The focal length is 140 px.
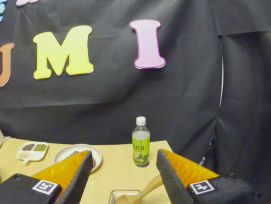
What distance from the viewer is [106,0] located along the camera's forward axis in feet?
1.855

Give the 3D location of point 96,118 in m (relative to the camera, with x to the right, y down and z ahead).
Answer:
(-0.216, 0.106, 0.720)

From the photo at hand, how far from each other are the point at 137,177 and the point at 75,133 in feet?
1.609

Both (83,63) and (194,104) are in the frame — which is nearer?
(83,63)

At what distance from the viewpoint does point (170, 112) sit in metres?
0.749

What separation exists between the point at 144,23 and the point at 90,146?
754 millimetres

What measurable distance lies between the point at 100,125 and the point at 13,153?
52.9 cm

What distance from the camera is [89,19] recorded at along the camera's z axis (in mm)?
592

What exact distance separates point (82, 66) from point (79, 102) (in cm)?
22.0

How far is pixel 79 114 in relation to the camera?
69.9 centimetres

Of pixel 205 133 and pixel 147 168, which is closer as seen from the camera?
pixel 147 168

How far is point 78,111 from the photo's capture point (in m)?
0.694

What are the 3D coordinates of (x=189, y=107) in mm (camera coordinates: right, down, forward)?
(316, 36, 746)

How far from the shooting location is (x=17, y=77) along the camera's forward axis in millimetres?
565

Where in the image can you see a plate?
(65,154)

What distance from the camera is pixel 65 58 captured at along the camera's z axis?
0.627 m

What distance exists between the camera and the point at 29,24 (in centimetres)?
49.8

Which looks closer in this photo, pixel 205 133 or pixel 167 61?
pixel 167 61
